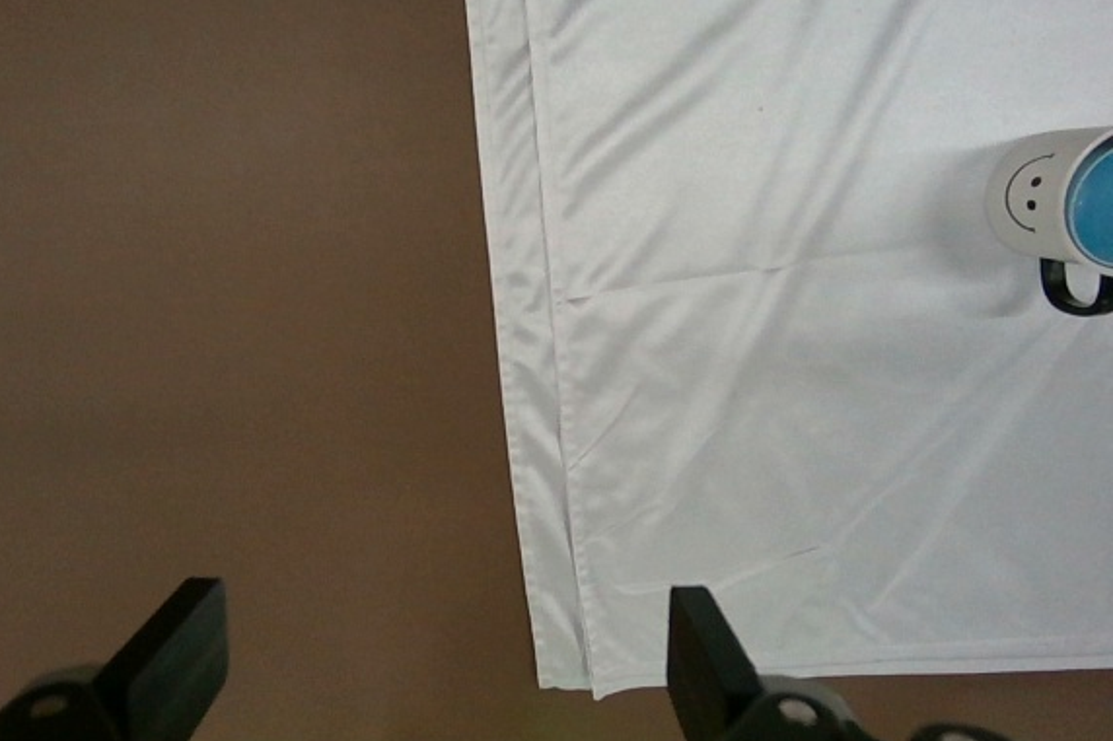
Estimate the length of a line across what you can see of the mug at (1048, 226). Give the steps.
Physical size ≈ 11.7 cm
Edges: (1048, 133), (1048, 298)
Size in pixels = 298 − 133 = 165 px
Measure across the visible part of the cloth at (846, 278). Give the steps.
Physical size ≈ 40.2 cm
Edges: (493, 278), (1038, 278)
Size in pixels = 1038 − 493 = 545 px
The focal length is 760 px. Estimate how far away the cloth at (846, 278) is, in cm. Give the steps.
Distance from the camera = focal length × physical size / size in pixels = 760 × 40.2 / 545 = 56.1 cm
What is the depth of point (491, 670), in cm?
64.4
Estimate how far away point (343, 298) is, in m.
0.577
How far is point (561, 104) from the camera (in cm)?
53.8
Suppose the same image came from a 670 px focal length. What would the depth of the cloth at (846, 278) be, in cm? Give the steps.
Distance from the camera = focal length × physical size / size in pixels = 670 × 40.2 / 545 = 49.4 cm
